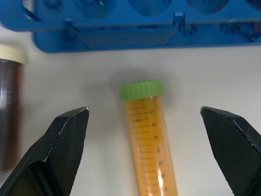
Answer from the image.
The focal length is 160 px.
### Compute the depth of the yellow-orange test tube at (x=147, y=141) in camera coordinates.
The depth is 4.7 inches.

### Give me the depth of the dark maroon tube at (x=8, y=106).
Its depth is about 5.0 inches.

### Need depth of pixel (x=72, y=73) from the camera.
The camera is 5.6 inches from pixel (x=72, y=73).

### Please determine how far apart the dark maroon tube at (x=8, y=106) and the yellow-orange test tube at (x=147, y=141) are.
roughly 4.4 inches

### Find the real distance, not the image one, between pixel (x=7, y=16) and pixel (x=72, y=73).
They're about 2.2 inches apart.

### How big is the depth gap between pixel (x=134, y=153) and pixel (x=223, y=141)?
About 2.0 inches further away.

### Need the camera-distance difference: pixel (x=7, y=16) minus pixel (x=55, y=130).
I'd say 1.4 inches.

